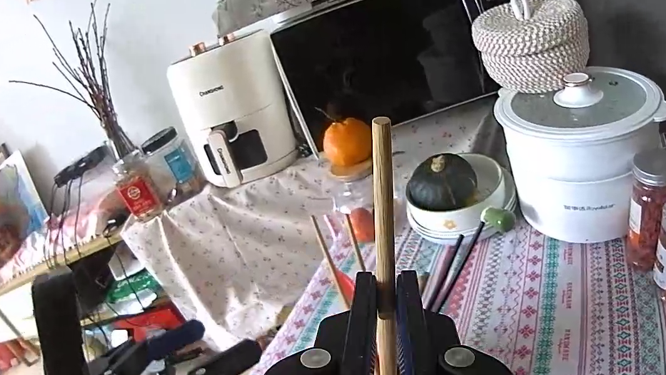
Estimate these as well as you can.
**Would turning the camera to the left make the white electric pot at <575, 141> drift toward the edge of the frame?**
Yes

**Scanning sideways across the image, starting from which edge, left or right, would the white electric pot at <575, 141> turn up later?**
Left

